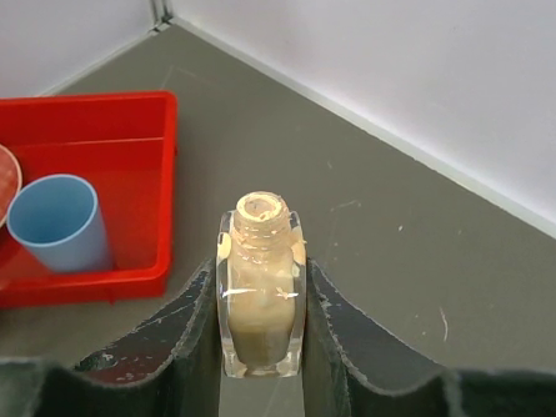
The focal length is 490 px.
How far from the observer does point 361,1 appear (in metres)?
0.65

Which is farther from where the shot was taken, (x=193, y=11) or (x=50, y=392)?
(x=193, y=11)

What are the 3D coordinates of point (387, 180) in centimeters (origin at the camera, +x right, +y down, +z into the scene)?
(15.5, -4.0, 69.1)

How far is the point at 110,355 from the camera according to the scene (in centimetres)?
7.8

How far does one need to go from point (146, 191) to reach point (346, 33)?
1.187ft

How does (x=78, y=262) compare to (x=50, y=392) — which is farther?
(x=78, y=262)

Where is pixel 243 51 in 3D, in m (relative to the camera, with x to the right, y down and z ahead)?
(-0.062, -0.277, 0.861)

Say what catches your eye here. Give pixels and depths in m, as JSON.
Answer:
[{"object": "uncapped polish bottle", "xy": [260, 322], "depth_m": 0.111}]

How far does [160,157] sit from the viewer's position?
70.3 centimetres

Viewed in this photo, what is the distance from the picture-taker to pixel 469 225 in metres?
0.65

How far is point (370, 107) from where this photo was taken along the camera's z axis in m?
0.76

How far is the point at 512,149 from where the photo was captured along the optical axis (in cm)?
63.8

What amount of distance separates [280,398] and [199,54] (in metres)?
0.60

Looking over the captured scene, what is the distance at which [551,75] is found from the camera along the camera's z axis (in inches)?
21.58

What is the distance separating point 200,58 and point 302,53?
0.19 meters

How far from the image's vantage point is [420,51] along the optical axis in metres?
0.64

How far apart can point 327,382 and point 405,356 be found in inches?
0.59

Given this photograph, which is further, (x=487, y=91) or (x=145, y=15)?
(x=145, y=15)
